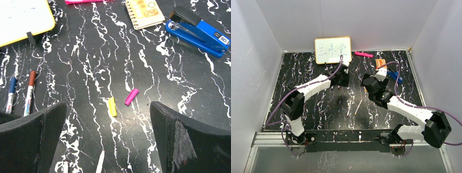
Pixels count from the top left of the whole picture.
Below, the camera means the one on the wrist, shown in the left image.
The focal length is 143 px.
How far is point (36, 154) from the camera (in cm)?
9.0
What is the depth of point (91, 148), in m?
0.297
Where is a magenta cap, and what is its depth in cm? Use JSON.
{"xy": [131, 97], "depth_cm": 31.2}
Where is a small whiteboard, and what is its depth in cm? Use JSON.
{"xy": [21, 18], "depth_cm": 38.0}
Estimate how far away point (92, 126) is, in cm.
31.3
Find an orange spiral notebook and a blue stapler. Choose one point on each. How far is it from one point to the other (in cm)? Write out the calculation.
Orange spiral notebook: pixel (144, 12), depth ≈ 38.3 cm
Blue stapler: pixel (197, 30), depth ≈ 30.9 cm
Offset across the image ≈ 12.9 cm
Depth offset = 38.3 - 30.9 = 7.4 cm
Distance = √(offset across the image² + depth offset²) = √(12.9² + 7.4²) = 14.9 cm
